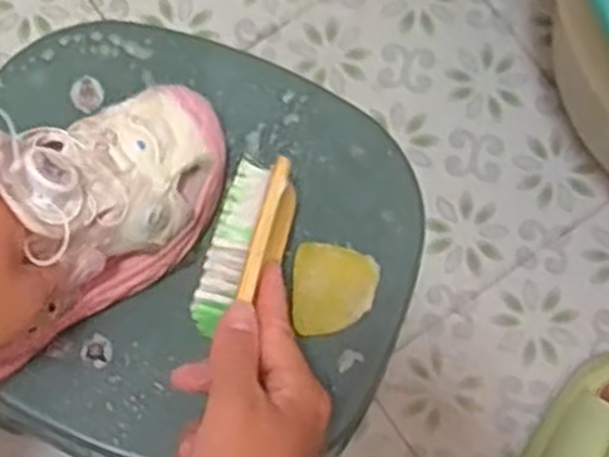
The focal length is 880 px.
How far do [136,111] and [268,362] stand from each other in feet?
0.520

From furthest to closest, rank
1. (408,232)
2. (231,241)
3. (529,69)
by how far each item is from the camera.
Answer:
(529,69)
(408,232)
(231,241)

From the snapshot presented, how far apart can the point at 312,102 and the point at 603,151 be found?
0.396 metres

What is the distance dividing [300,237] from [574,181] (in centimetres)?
41.8

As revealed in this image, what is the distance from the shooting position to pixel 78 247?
1.363 feet

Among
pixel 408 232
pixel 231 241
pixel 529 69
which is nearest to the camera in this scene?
pixel 231 241

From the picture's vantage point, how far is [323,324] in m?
0.484

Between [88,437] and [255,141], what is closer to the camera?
[88,437]

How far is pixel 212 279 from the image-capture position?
0.421m

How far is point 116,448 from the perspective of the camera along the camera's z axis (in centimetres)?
45.4

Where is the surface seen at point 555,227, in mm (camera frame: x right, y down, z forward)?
(222, 2, 826)

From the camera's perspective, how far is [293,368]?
38.8 centimetres

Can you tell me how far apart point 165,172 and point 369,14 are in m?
0.453

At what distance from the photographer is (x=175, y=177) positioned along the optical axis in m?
0.461

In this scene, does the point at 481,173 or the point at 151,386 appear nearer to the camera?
the point at 151,386

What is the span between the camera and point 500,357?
2.584 ft

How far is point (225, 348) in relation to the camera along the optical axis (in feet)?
1.259

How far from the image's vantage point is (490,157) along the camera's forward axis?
829 mm

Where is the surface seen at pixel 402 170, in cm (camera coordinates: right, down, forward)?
(5.3, -3.2, 50.8)

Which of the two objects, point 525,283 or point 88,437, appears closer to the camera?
point 88,437

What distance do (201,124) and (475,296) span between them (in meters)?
0.403

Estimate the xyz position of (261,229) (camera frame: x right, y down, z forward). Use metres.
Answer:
(-0.021, 0.001, 0.429)

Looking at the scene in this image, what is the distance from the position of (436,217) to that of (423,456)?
0.692 ft
